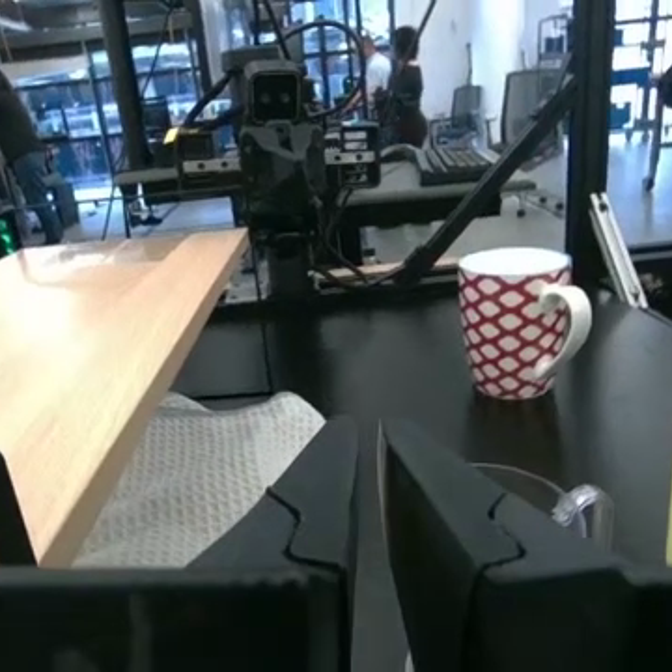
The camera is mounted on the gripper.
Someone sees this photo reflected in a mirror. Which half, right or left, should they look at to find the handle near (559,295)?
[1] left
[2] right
[1] left
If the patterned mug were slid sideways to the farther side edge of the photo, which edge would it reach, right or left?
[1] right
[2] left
[2] left
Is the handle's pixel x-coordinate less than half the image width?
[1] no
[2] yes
[1] no
